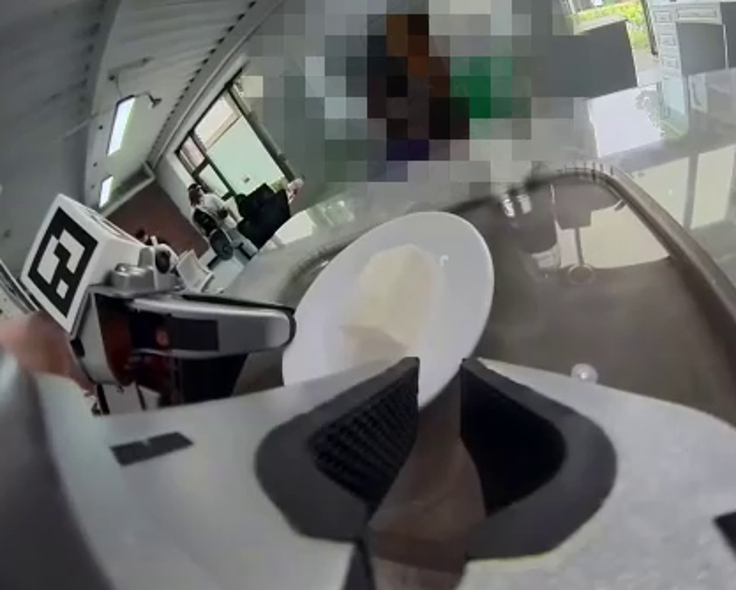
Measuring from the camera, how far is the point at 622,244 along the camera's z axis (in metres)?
0.105

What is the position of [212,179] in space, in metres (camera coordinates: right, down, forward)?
(-2.884, -1.896, 4.382)

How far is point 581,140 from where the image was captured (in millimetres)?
175

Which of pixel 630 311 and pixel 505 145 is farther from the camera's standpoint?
pixel 505 145

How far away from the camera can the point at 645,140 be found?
0.407 feet

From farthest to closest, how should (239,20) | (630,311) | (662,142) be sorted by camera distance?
(239,20) > (662,142) > (630,311)

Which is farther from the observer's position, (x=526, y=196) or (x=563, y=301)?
(x=526, y=196)

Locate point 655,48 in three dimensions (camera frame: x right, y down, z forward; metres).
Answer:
(2.616, -2.229, 0.830)

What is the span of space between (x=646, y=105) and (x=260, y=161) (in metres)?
4.538

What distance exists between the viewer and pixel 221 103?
3285mm

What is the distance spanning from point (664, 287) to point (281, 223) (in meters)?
2.327

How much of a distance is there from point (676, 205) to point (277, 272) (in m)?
0.425

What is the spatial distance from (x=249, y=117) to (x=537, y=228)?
4.416 m

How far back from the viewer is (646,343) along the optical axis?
0.077 metres

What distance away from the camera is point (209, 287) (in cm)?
382.0

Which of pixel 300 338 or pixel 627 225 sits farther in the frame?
pixel 300 338

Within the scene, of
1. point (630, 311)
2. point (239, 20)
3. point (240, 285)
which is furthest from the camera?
point (239, 20)

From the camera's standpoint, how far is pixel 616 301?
0.313 ft

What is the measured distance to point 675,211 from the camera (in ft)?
0.281

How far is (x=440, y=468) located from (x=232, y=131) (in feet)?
15.730

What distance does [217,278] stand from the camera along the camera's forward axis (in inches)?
175.50

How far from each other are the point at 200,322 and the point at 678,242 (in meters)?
0.277

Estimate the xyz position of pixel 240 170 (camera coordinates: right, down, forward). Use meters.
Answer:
(-2.172, -1.906, 4.035)
